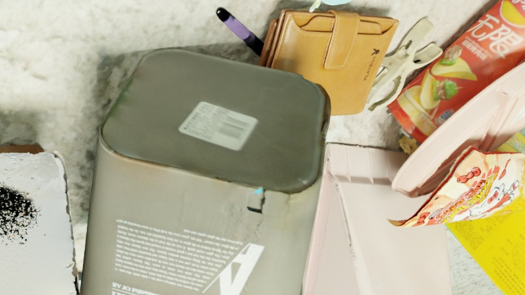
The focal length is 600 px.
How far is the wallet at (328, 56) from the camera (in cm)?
54.9
